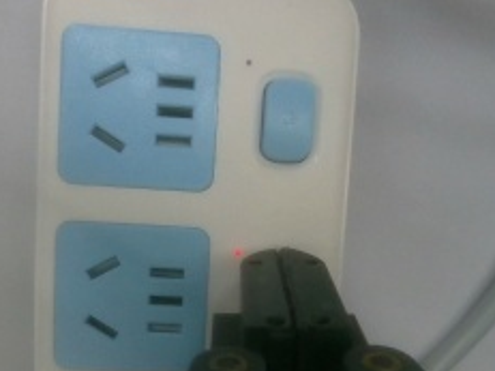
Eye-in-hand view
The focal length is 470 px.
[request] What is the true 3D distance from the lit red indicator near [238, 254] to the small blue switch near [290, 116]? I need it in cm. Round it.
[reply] 3 cm
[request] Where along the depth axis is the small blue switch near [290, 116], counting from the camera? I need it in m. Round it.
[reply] 0.10 m
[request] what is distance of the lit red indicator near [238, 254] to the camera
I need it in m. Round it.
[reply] 0.11 m
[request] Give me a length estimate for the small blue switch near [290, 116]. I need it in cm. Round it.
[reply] 2 cm
